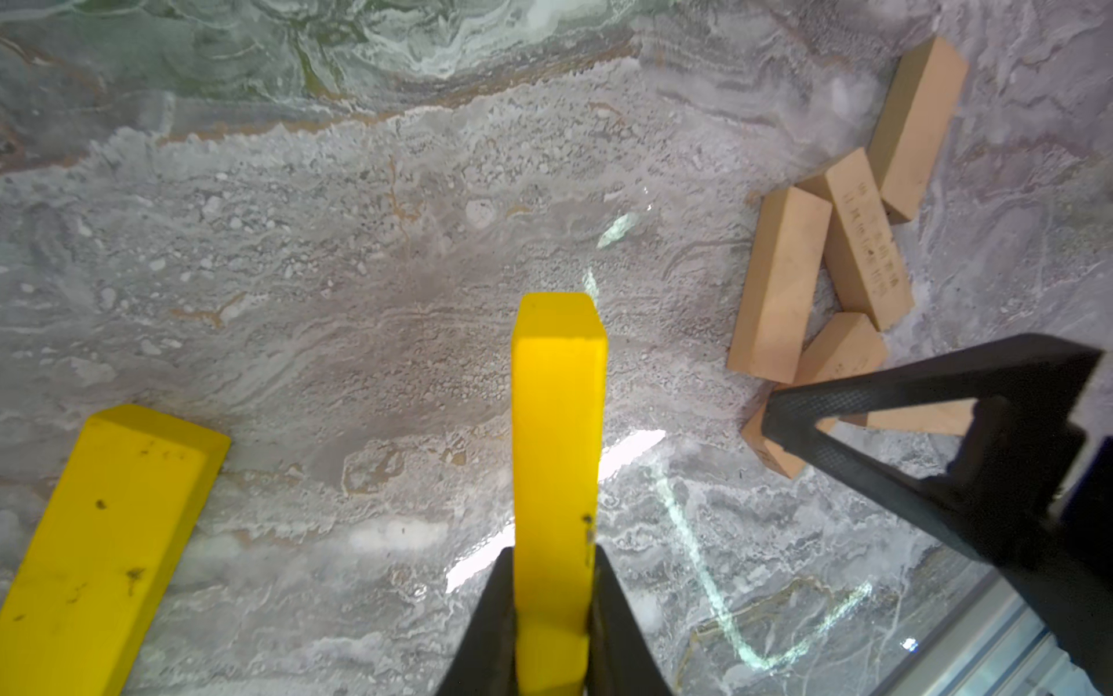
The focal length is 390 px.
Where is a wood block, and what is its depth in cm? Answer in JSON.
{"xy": [864, 259], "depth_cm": 17.3}
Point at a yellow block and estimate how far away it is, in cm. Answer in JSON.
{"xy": [558, 349], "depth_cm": 5.7}
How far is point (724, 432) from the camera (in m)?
0.178
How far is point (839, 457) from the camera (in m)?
0.125
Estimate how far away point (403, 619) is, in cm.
14.5
